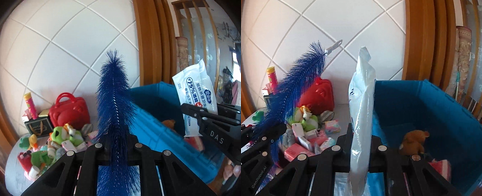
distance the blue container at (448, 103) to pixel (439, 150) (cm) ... 23.6
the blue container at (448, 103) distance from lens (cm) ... 38.6
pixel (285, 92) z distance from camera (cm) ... 12.0
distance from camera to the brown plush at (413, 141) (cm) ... 41.3
